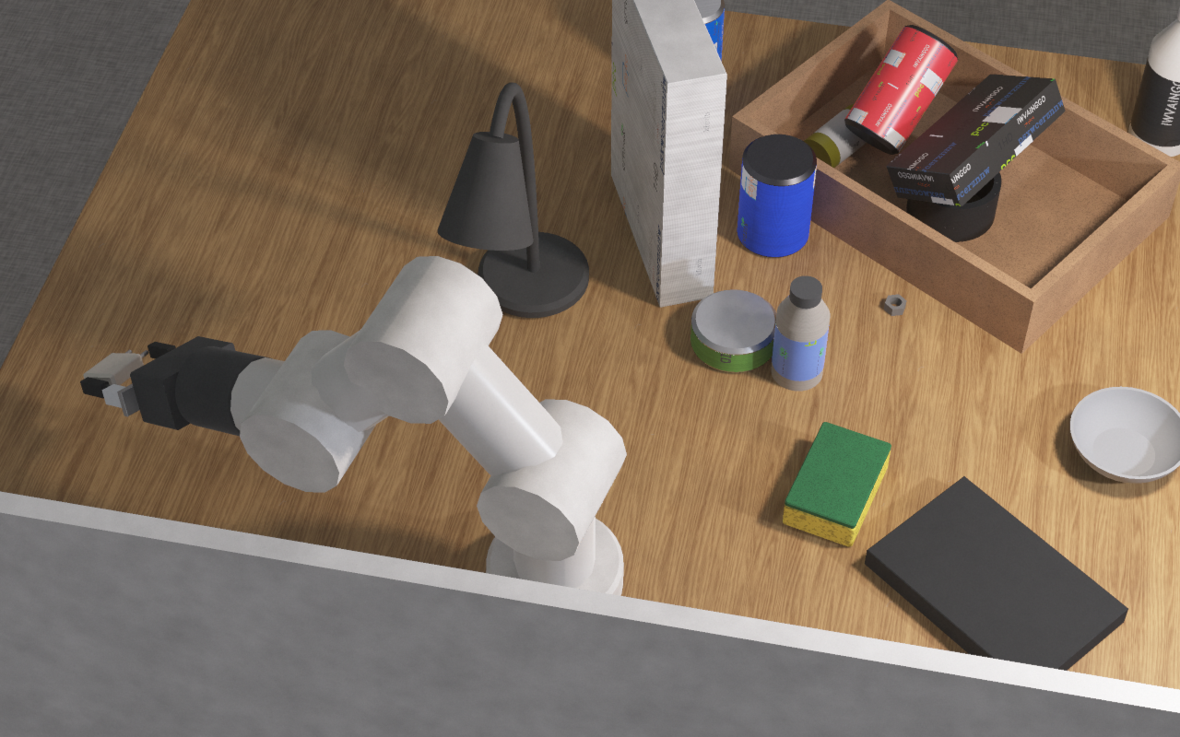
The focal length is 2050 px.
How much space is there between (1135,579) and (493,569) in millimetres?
574

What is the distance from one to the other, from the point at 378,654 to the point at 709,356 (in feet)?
1.582

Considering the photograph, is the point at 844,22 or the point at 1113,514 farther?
the point at 844,22

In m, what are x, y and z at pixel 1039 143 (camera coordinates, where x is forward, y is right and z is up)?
(2.190, 0.480, 0.241)

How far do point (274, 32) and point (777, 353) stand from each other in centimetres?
74.9

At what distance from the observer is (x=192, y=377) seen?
69.35 inches

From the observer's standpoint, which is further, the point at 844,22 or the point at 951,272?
the point at 844,22

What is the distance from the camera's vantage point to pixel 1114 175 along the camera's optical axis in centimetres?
213.9

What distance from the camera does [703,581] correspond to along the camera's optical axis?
1.837m

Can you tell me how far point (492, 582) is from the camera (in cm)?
160.0

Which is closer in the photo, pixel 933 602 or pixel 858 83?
pixel 933 602

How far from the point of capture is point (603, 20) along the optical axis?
2.342m

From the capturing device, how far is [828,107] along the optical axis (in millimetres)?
2241

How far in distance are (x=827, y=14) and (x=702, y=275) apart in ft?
5.659

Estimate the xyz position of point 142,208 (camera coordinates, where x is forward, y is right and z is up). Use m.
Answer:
(2.147, -0.468, 0.167)

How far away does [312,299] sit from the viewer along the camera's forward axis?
2.062 meters

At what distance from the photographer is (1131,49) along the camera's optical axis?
3.578 metres

